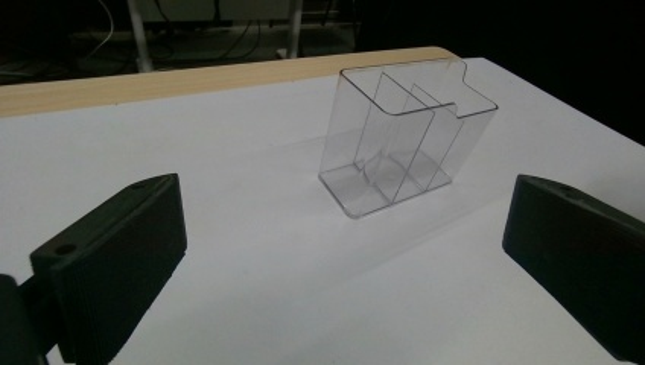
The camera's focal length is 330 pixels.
Q: Locate the organizer with one point. Write "skip" for anything that's not in the picture.
A: x=403, y=145
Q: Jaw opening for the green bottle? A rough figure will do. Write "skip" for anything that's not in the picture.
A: skip
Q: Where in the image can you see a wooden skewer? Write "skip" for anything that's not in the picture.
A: skip
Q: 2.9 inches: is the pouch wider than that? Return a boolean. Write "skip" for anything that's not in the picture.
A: skip
